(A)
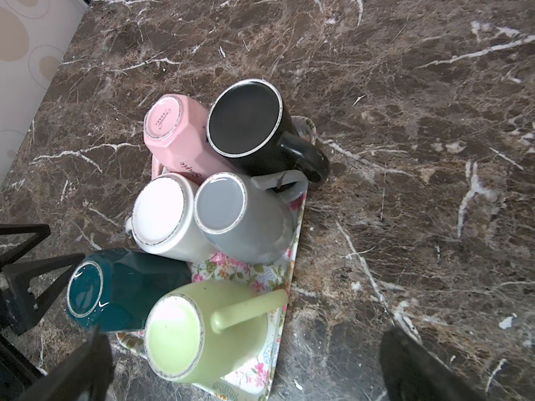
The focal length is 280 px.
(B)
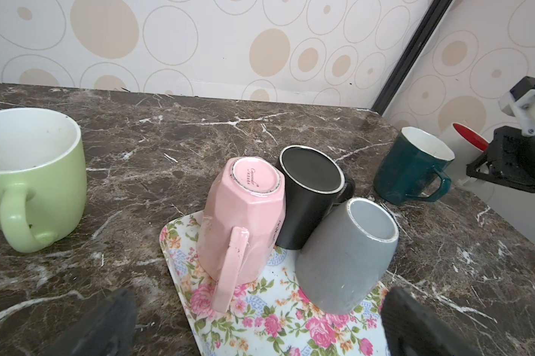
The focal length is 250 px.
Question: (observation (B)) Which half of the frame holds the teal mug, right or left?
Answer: Right.

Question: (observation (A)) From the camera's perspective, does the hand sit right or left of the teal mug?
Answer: Right.

